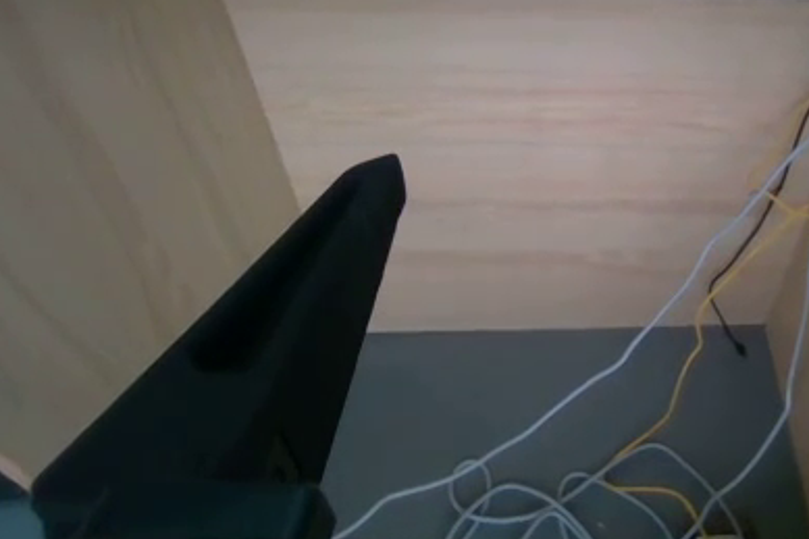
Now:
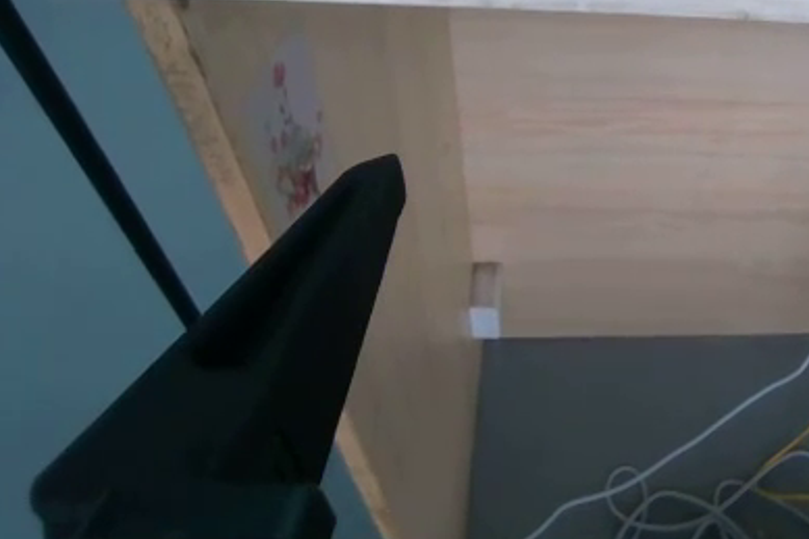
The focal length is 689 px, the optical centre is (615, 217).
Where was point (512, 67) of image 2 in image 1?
[300, 57]
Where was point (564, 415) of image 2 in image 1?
[416, 405]
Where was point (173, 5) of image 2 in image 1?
out of view
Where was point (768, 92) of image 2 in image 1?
[568, 79]
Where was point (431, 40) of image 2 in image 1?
[176, 28]
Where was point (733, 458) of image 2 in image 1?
[581, 450]
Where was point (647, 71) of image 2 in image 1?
[438, 59]
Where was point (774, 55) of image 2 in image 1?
[563, 41]
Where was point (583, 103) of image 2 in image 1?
[381, 91]
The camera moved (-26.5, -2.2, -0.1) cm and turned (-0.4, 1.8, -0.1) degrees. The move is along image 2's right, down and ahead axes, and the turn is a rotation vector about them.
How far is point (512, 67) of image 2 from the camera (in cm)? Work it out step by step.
In image 1: (300, 57)
Lens distortion: small
With the camera's turn undone = (300, 57) rotated by (0.4, -1.8, 0.1) degrees = (273, 49)
Disparity in x = 273 - 512 = -239 px
Pixels from centre = 273 - 615 = -342 px
Depth = (focal length * move right - pixels from centre * move ahead) / disparity = (689 * (-26.5) - (-342) * (-0.1)) / (-239) = (-18258.5 - 34.2) / (-239) = -18292.7 / (-239) = 76.5 cm
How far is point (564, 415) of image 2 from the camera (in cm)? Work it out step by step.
In image 1: (416, 405)
Lens distortion: small
With the camera's turn undone = (416, 405) rotated by (0.4, -1.8, 0.1) degrees = (392, 401)
Disparity in x = 392 - 564 = -172 px
Pixels from centre = 392 - 615 = -223 px
Depth = (focal length * move right - pixels from centre * move ahead) / disparity = (689 * (-26.5) - (-223) * (-0.1)) / (-172) = (-18258.5 - 22.3) / (-172) = -18280.8 / (-172) = 106.3 cm
